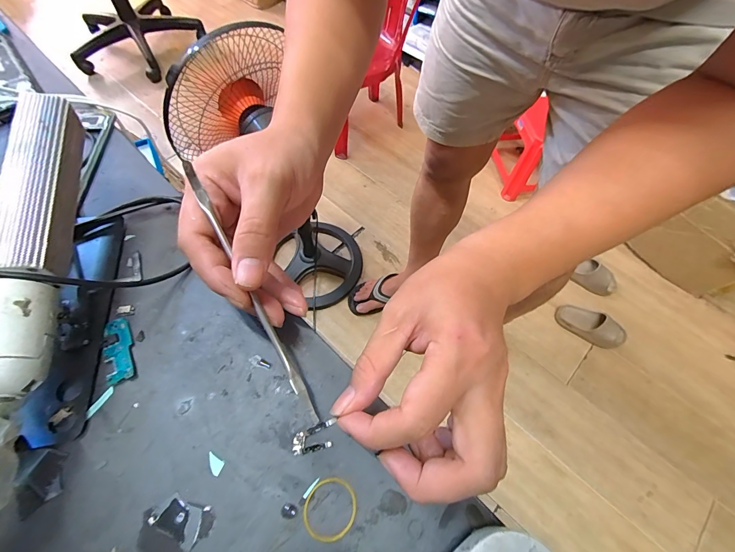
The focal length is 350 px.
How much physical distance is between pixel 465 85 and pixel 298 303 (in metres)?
0.494

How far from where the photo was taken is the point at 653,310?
3.711 ft

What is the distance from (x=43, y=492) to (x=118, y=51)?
2.176 m

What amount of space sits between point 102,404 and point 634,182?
37.2cm

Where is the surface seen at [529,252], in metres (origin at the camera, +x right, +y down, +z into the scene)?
(0.108, -0.016, 0.236)

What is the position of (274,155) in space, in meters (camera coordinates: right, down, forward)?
(-0.058, -0.075, 0.218)

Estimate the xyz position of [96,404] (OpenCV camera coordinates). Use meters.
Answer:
(-0.164, 0.078, 0.210)

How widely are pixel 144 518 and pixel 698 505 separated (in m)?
1.221

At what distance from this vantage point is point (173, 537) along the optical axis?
18.0 cm

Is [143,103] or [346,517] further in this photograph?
[143,103]

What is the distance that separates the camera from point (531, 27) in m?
0.434

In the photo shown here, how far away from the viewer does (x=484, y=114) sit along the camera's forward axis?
0.595m

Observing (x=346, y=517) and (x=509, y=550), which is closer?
(x=509, y=550)

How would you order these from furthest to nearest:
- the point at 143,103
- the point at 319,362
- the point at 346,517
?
the point at 143,103 > the point at 319,362 > the point at 346,517

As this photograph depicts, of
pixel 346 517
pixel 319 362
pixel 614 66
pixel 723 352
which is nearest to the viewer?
pixel 346 517

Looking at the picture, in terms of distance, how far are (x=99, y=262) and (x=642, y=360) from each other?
130.9 centimetres

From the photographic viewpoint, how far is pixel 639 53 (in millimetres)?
393

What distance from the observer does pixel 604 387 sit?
101.4cm

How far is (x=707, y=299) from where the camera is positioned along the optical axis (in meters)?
1.126

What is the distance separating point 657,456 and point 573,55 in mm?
1003

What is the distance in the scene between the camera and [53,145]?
221mm

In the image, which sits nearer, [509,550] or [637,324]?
[509,550]

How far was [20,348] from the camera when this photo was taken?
17.4cm
